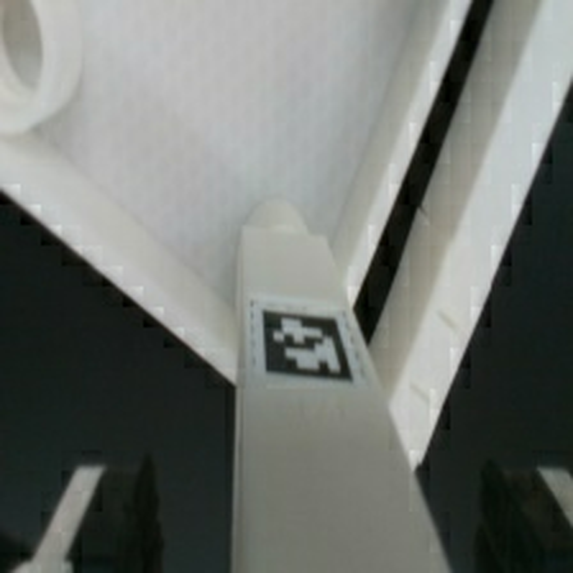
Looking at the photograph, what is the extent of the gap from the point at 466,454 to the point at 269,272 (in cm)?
15.4

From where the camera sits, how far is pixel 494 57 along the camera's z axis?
16.4 cm

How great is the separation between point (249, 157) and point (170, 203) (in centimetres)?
3.5

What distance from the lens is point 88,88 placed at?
0.524 feet

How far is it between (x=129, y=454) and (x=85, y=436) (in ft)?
0.07

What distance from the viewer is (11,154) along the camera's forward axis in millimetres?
138

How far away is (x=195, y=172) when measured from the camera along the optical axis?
171 millimetres

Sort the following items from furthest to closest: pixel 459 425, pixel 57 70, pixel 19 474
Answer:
pixel 459 425 → pixel 19 474 → pixel 57 70

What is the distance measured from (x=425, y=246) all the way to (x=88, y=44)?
0.14m

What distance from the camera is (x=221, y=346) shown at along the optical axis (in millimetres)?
157

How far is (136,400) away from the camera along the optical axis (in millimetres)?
191

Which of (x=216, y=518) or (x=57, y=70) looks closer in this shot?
(x=57, y=70)

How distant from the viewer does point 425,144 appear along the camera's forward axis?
18.1 centimetres

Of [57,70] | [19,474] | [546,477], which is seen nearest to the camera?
[546,477]

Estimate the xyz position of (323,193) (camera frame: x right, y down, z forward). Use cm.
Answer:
(1.5, -2.2, 18.0)

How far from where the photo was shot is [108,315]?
0.593 feet

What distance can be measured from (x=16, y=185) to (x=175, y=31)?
0.209 feet

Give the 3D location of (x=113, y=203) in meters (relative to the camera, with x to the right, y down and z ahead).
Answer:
(-0.073, -0.018, 0.167)

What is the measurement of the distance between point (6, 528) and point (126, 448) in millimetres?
63

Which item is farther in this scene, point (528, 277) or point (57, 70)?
point (528, 277)

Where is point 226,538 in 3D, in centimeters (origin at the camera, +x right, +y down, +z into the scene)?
(-3.4, 7.6, 21.2)

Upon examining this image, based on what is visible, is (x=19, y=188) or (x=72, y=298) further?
(x=72, y=298)

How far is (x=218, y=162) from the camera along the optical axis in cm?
17.1
